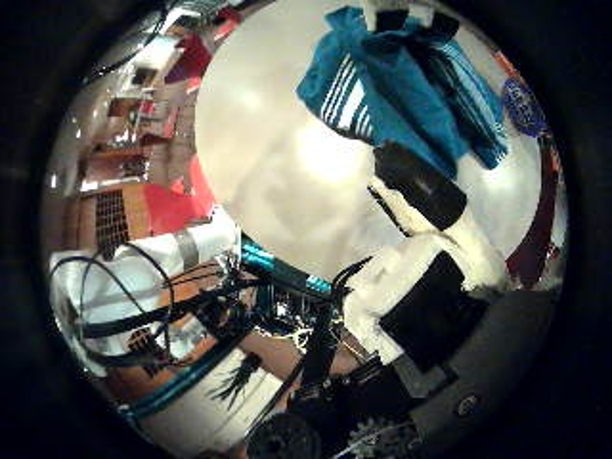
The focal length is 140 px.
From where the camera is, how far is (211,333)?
1.078 feet

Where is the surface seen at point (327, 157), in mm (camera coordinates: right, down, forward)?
(32, -93, 187)

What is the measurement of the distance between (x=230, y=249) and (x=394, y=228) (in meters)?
0.412

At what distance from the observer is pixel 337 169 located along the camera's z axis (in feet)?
0.609

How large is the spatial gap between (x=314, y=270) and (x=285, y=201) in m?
0.120

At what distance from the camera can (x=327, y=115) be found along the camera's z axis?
0.150 meters

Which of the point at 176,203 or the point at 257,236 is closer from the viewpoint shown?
the point at 257,236

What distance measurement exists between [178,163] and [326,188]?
287.0 cm

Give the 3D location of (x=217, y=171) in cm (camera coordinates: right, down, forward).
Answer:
(-19.5, -12.2, 28.2)

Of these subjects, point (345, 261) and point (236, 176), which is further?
point (236, 176)

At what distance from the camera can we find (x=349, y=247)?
201mm

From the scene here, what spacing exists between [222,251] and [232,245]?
0.112 ft

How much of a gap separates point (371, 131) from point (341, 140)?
4.7 centimetres

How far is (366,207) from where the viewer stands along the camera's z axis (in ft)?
0.593

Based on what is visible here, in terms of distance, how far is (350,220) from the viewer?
19.2cm

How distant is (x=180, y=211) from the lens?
0.820 metres

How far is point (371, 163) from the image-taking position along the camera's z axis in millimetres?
166

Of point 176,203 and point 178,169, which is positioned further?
point 178,169

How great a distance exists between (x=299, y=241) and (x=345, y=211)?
0.285 feet

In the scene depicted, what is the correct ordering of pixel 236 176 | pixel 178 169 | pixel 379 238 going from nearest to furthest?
pixel 379 238 → pixel 236 176 → pixel 178 169

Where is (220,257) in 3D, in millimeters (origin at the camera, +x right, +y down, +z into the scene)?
(-240, 90, 378)

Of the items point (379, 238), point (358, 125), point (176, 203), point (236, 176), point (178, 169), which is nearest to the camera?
point (358, 125)

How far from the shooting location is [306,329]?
0.409m
